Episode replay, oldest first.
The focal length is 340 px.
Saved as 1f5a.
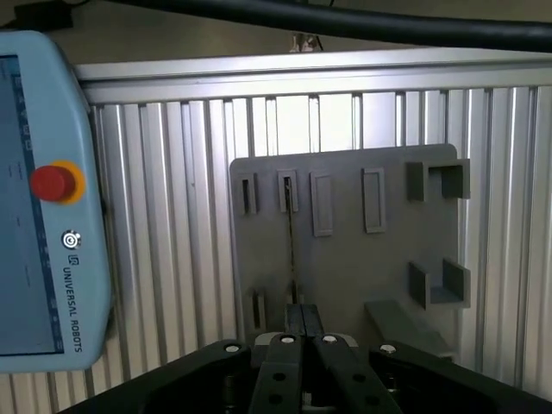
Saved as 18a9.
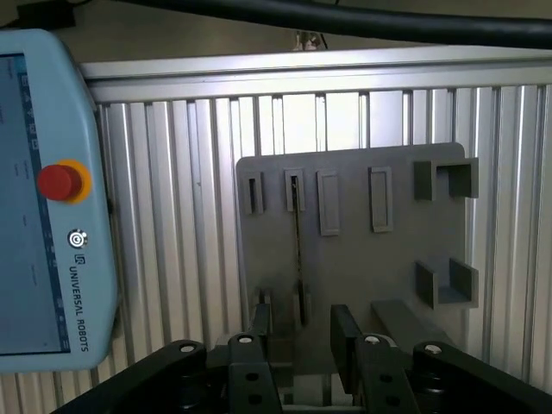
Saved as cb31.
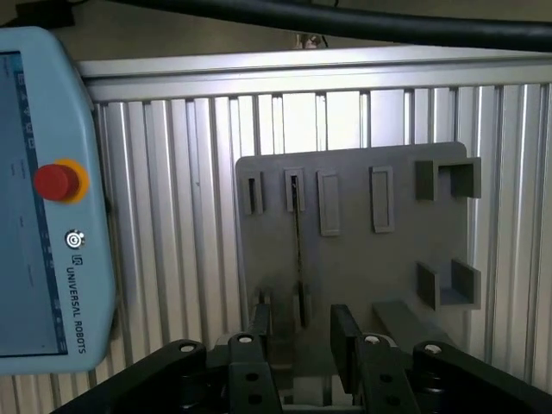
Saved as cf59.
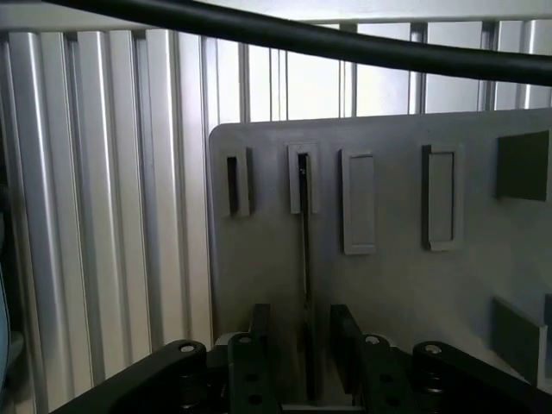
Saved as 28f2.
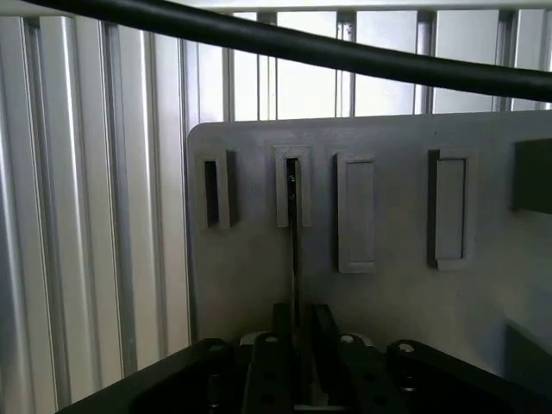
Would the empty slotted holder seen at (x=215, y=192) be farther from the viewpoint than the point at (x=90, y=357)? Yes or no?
no
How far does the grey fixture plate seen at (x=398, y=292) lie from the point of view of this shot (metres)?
In this image, the depth of the grey fixture plate seen at (x=398, y=292) is roughly 0.17 meters.
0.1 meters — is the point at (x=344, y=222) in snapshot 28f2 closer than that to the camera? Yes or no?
no
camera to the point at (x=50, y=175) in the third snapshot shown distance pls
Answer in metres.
The point at (x=50, y=175) in the third snapshot shown has a depth from the camera of 0.26 meters.
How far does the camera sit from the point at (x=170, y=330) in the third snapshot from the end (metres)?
The distance from the camera to the point at (x=170, y=330) in the third snapshot from the end is 0.33 meters.
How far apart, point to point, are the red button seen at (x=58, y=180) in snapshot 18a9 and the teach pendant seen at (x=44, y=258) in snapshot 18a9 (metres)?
A straight line from the red button seen at (x=58, y=180) in snapshot 18a9 to the teach pendant seen at (x=44, y=258) in snapshot 18a9 would be 0.08 meters long.
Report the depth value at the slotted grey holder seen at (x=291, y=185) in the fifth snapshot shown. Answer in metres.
The slotted grey holder seen at (x=291, y=185) in the fifth snapshot shown appears at a camera distance of 0.16 meters.
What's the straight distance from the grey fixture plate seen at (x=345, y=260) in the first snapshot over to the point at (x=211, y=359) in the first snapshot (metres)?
In the real scene, the grey fixture plate seen at (x=345, y=260) in the first snapshot and the point at (x=211, y=359) in the first snapshot are separated by 0.24 meters, point to point.
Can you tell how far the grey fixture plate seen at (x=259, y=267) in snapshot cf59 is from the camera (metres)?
Seen from the camera, the grey fixture plate seen at (x=259, y=267) in snapshot cf59 lies at a depth of 0.20 meters.
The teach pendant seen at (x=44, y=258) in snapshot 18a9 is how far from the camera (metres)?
The teach pendant seen at (x=44, y=258) in snapshot 18a9 is at a depth of 0.30 meters.
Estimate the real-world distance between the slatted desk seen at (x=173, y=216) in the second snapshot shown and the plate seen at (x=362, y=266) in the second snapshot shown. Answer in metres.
Taking depth into account, the slatted desk seen at (x=173, y=216) in the second snapshot shown and the plate seen at (x=362, y=266) in the second snapshot shown are 0.19 meters apart.
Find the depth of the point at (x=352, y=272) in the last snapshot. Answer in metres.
Seen from the camera, the point at (x=352, y=272) in the last snapshot lies at a depth of 0.17 meters.
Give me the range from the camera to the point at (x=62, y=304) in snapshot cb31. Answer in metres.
From where the picture was taken, the point at (x=62, y=304) in snapshot cb31 is about 0.29 meters away.
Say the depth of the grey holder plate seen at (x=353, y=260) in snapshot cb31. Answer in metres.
Along the camera's viewing axis, the grey holder plate seen at (x=353, y=260) in snapshot cb31 is 0.31 meters out.
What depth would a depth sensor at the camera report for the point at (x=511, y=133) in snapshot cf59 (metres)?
The range from the camera to the point at (x=511, y=133) in snapshot cf59 is 0.19 meters.
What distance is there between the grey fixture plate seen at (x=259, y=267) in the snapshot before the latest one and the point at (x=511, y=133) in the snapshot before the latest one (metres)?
Measured point to point, the grey fixture plate seen at (x=259, y=267) in the snapshot before the latest one and the point at (x=511, y=133) in the snapshot before the latest one are 0.16 meters apart.
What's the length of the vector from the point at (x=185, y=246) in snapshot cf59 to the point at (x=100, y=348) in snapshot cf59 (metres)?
The vector from the point at (x=185, y=246) in snapshot cf59 to the point at (x=100, y=348) in snapshot cf59 has a length of 0.09 meters.
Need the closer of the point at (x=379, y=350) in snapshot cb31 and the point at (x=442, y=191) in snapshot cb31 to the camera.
Between the point at (x=379, y=350) in snapshot cb31 and the point at (x=442, y=191) in snapshot cb31, the one more in the foreground is the point at (x=379, y=350) in snapshot cb31.
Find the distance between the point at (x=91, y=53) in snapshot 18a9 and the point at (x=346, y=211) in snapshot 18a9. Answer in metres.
Measured point to point, the point at (x=91, y=53) in snapshot 18a9 and the point at (x=346, y=211) in snapshot 18a9 are 1.20 meters apart.
